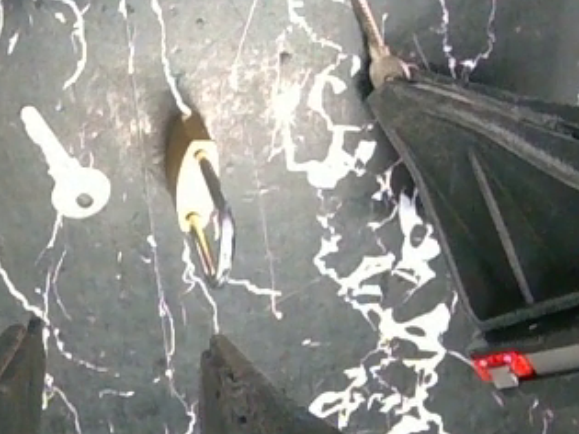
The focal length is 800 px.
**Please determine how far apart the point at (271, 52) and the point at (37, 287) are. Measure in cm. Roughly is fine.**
Approximately 11 centimeters.

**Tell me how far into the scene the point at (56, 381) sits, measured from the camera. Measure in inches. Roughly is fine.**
Approximately 12 inches.

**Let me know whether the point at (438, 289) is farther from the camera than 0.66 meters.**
No.

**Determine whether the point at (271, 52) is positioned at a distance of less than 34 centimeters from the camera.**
Yes.

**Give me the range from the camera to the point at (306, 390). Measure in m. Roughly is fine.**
Approximately 0.33 meters.

